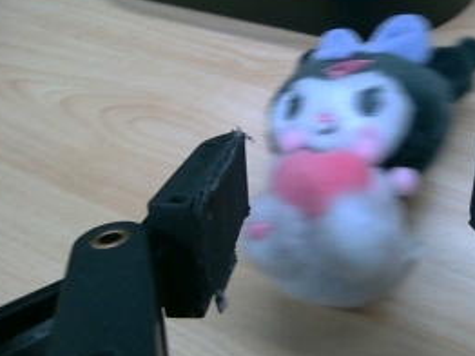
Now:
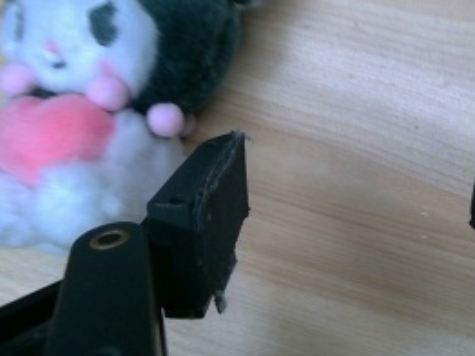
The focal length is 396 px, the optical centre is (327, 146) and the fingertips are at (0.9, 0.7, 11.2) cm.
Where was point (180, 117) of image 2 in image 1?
[418, 179]
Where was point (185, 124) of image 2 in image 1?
[419, 187]
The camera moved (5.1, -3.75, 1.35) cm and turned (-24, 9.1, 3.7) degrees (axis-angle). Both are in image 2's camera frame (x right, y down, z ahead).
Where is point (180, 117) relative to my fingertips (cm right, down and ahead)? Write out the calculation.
Match in image 1: (418, 179)
Lens distortion: small
With the camera's turn undone = (418, 179) rotated by (24, -9.1, -3.7) degrees = (352, 5)
Disparity in x = 352 - 180 = 172 px
Pixels from centre = 352 - 327 = 25 px
Depth = (focal length * move right - pixels from centre * move ahead) / disparity = (396 * 5.1 - 25 * 1.35) / 172 = (2019.6 - 33.75) / 172 = 1985.85 / 172 = 11.5 cm
Right of the camera = (x - centre x) * depth / focal length = (180 - 327) * 11.5 / 396 = -4.3 cm
Down from the camera = (y - centre y) * depth / focal length = (117 - 146) * 11.5 / 396 = -0.8 cm
Offset = (right, down, depth) - fingertips = (-4.3, -0.8, 11.5) - (0.9, 0.7, 11.2) = (-5.2, -1.5, 0.3) cm
Would the fingertips close on that exact spot? no
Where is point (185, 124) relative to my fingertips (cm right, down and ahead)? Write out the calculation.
Match in image 1: (419, 187)
Lens distortion: small
With the camera's turn undone = (419, 187) rotated by (24, -9.1, -3.7) degrees = (353, 13)
Disparity in x = 353 - 185 = 168 px
Pixels from centre = 353 - 327 = 26 px
Depth = (focal length * move right - pixels from centre * move ahead) / disparity = (396 * 5.1 - 26 * 1.35) / 168 = (2019.6 - 35.1) / 168 = 1984.5 / 168 = 11.8 cm
Right of the camera = (x - centre x) * depth / focal length = (185 - 327) * 11.8 / 396 = -4.2 cm
Down from the camera = (y - centre y) * depth / focal length = (124 - 146) * 11.8 / 396 = -0.7 cm
Offset = (right, down, depth) - fingertips = (-4.2, -0.7, 11.8) - (0.9, 0.7, 11.2) = (-5.1, -1.4, 0.6) cm
Would the fingertips close on that exact spot? no
